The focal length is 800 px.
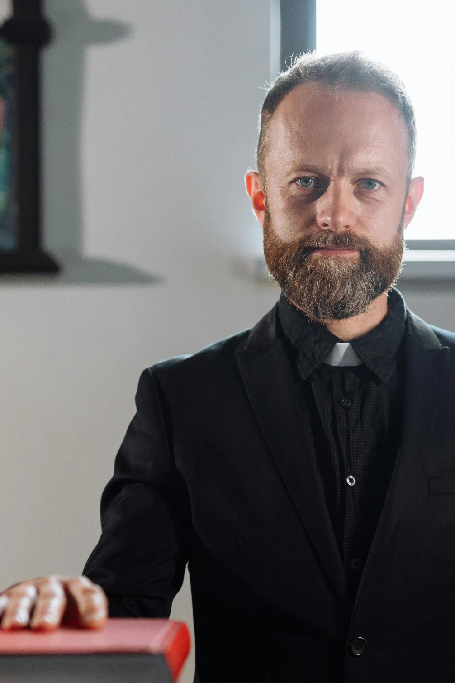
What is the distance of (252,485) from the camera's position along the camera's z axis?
1027 millimetres

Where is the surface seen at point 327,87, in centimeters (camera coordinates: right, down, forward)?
(13, -32, 102)

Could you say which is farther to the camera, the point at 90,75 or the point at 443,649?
the point at 90,75

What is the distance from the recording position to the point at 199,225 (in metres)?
1.63

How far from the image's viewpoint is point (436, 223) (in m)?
1.72

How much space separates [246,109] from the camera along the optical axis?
5.35 feet

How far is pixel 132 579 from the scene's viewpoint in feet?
3.32

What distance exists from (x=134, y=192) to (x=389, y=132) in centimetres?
74

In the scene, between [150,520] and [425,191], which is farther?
[425,191]

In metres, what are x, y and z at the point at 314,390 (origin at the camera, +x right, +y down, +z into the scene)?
(0.12, 0.07, 1.06)

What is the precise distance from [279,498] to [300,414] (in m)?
0.11

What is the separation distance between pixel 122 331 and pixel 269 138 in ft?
2.24

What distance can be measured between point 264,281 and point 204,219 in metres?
0.18

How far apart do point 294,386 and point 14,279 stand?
2.68 feet

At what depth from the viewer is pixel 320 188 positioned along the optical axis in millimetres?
1008

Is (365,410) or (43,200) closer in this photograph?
(365,410)

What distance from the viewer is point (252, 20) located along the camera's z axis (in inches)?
64.0

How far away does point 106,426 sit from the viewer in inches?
64.9

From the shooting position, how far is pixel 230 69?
163cm

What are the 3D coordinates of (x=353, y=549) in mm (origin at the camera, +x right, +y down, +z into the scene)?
(159, 261, 983)

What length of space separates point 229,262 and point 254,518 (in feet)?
2.38
